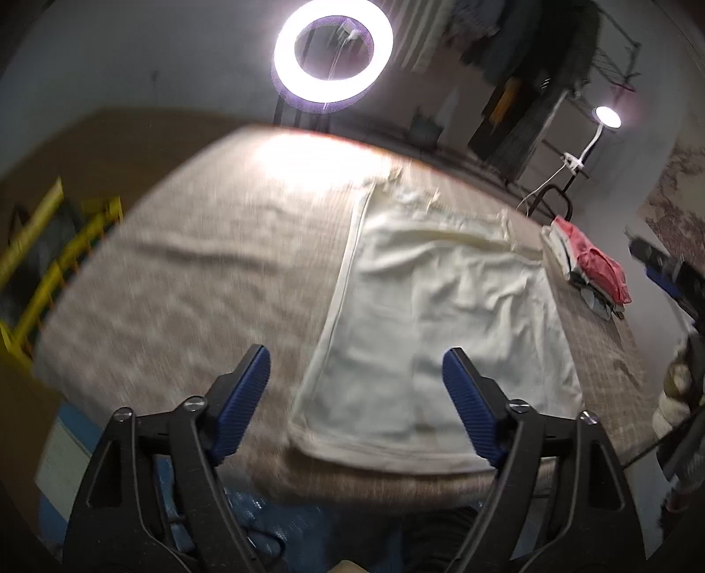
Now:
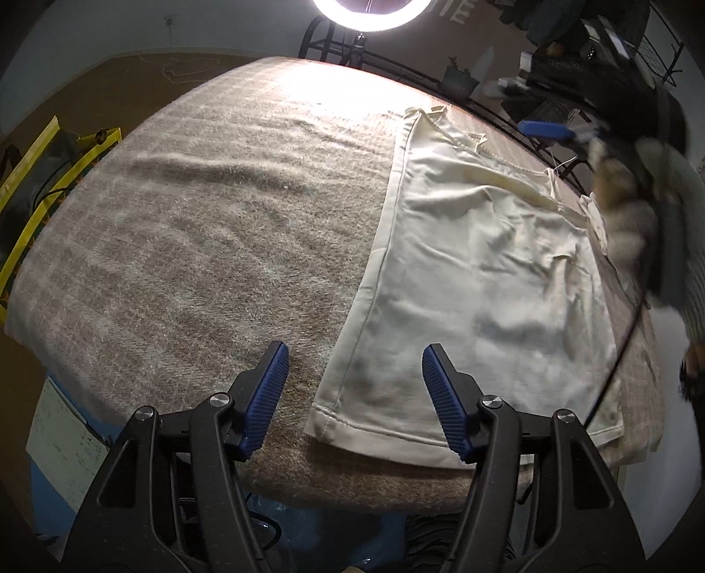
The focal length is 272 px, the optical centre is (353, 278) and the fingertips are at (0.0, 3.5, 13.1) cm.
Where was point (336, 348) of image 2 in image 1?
[302, 386]
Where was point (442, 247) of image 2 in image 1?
[387, 307]
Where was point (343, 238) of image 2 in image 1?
[307, 307]
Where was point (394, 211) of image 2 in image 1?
[345, 282]
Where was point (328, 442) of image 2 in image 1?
[298, 451]
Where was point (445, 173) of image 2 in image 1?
[395, 238]
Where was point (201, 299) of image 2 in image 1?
[206, 355]
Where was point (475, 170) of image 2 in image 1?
[424, 231]
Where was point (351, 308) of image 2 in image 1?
[312, 359]
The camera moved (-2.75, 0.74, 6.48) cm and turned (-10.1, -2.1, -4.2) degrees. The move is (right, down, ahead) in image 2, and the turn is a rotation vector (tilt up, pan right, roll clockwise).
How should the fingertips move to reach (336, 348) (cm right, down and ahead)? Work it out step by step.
Match in image 1: (302, 386)
Lens distortion: too large to triangulate
Depth: about 14.7 cm
Right of the camera = (x - centre x) * depth / focal length = (336 - 353) * 14.7 / 272 = -0.9 cm
Down from the camera = (y - centre y) * depth / focal length = (348 - 278) * 14.7 / 272 = 3.8 cm
From the fingertips = (right, down, depth) - fingertips = (-0.9, 3.8, 14.7) - (0.0, 3.5, 13.1) = (-0.9, 0.3, 1.6) cm
Between the fingers? maybe
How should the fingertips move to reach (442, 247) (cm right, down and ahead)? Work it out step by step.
Match in image 1: (387, 307)
Lens distortion: too large to triangulate
Depth: about 21.0 cm
Right of the camera: about 7.2 cm
Down from the camera: about -2.5 cm
From the fingertips = (right, down, depth) - fingertips = (7.2, -2.5, 21.0) - (0.0, 3.5, 13.1) = (7.2, -6.0, 7.9) cm
Between the fingers? no
